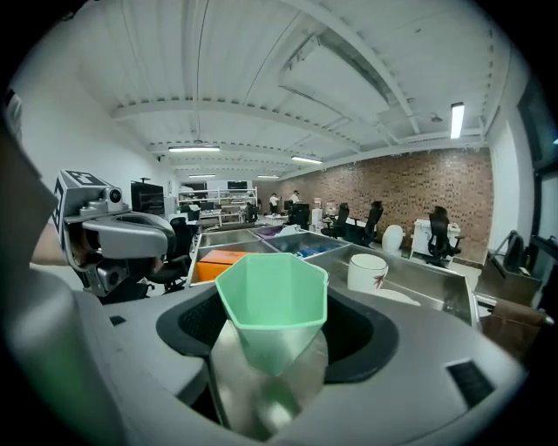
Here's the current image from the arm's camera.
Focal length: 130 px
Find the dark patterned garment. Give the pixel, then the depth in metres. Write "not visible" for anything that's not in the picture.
not visible
Where along the depth axis is pixel (336, 206), counting from the camera? (in metres)
4.33 m
Which object lies further away from the lens, pixel (187, 162) or the orange box? Write "not visible" for anything that's not in the picture.
Pixel (187, 162)
